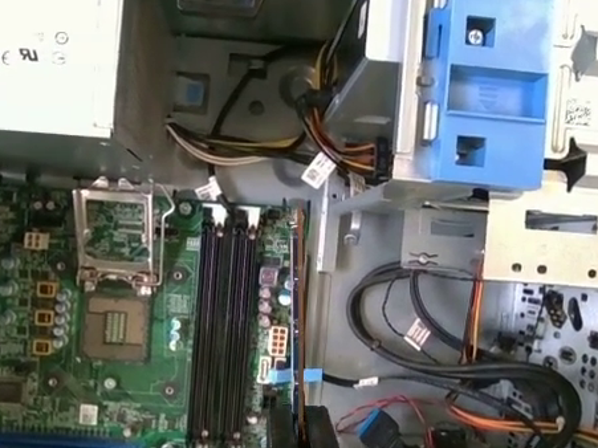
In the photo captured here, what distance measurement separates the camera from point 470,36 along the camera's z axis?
0.656ft

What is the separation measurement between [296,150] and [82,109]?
0.171m

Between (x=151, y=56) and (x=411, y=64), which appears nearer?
(x=411, y=64)

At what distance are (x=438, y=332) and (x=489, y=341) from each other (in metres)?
0.056

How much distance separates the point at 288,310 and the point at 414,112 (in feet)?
0.570

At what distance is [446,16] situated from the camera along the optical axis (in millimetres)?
199

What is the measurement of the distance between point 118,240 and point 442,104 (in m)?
0.219

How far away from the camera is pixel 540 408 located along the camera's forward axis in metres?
0.310

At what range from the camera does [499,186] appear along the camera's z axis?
0.197 meters

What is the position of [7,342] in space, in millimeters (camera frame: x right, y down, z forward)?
(-187, 76, 318)

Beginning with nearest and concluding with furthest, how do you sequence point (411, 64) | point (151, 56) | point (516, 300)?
point (411, 64)
point (151, 56)
point (516, 300)

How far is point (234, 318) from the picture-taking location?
0.329 metres

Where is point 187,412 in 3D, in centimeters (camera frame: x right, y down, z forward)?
(-7.2, 12.3, 32.8)

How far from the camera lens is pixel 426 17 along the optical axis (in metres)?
0.204

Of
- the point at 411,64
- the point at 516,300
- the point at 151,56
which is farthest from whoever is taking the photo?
the point at 516,300

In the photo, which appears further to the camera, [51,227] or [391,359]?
[391,359]

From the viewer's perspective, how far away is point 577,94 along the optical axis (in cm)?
21.1

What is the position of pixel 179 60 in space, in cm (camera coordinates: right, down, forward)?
(-7.9, -10.8, 34.8)

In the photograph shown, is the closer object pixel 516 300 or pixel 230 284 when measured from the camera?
pixel 230 284

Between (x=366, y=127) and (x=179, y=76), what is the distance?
13.1 centimetres

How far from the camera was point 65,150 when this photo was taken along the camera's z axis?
229 millimetres

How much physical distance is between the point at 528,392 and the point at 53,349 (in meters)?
0.299

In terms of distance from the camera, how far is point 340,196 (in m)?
0.350
